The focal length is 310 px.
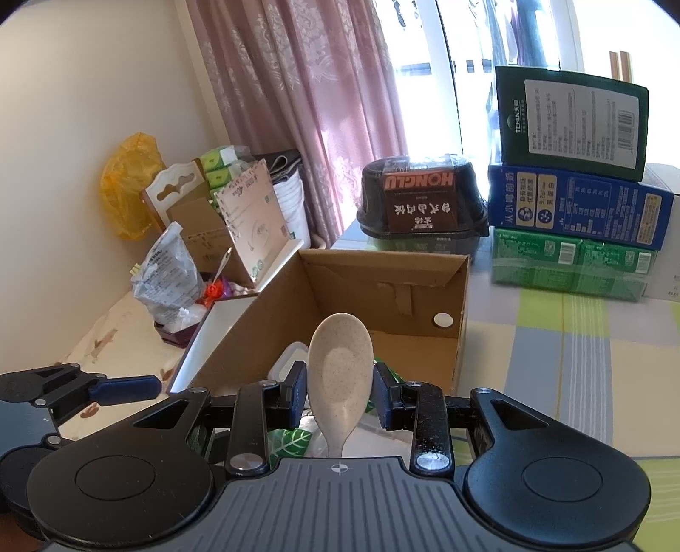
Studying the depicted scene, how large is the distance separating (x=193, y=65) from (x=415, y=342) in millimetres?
2066

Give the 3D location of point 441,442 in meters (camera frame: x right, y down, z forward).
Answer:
(0.023, 0.034, 0.064)

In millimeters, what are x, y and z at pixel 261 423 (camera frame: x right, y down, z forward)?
(-20, 32, 73)

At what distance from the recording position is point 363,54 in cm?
108.4

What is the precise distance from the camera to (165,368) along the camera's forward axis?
874mm

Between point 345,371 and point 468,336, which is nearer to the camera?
point 345,371

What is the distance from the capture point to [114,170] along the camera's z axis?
3.429 ft

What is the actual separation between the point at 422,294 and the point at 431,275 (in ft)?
0.106

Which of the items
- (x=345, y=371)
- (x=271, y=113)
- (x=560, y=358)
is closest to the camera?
(x=345, y=371)

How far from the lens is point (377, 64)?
1.095m

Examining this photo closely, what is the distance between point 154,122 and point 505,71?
1.755 metres

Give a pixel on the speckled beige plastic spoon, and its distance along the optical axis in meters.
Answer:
(340, 364), 0.138 meters

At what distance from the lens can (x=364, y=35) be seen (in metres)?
1.009

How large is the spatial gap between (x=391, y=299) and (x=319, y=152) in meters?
1.287

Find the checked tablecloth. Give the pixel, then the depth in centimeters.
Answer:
(573,339), 33.0 centimeters

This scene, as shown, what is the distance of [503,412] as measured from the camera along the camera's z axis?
0.253ft

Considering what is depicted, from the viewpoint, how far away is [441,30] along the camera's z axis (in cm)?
102.2

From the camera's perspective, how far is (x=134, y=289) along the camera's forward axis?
0.907m

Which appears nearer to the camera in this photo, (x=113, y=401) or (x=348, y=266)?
(x=113, y=401)
